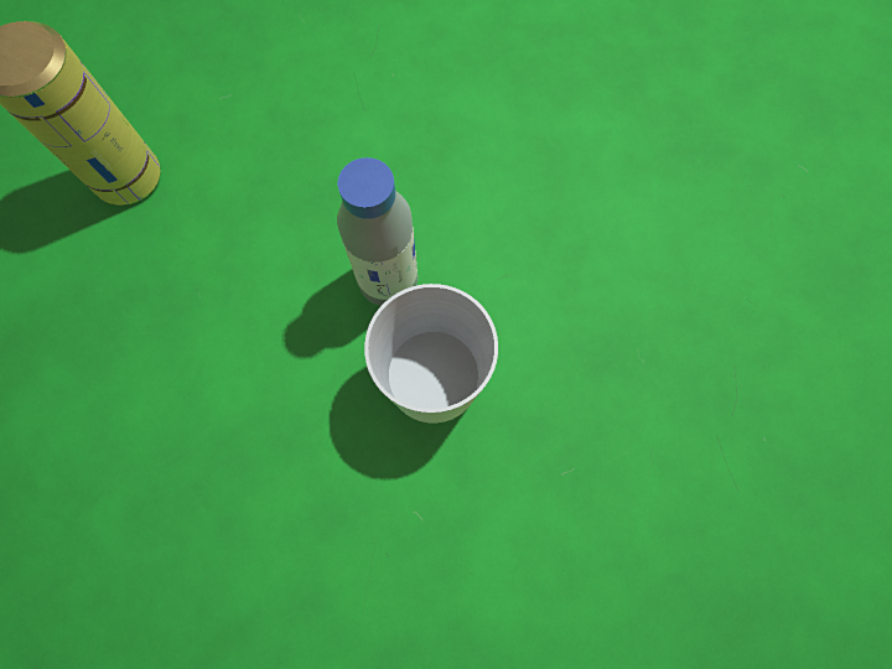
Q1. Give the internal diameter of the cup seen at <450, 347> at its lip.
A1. About 7.4 centimeters.

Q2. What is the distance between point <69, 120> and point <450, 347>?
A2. About 28.0 centimeters.

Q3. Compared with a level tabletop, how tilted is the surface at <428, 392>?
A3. About 0 deg.

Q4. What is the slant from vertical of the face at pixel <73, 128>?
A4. About 0 deg.

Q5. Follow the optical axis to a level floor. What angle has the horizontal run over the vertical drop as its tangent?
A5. About 17 deg.

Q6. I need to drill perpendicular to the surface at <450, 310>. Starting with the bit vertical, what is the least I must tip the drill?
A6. About 85 deg.

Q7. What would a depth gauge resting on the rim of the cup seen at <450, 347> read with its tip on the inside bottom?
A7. About 7.2 centimeters.

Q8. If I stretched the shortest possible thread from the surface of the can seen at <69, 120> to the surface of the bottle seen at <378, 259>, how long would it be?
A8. About 17.3 centimeters.

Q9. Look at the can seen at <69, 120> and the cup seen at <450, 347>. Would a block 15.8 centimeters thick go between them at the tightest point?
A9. Yep.

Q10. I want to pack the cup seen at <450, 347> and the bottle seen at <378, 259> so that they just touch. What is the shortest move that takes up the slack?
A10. About 2.2 centimeters.

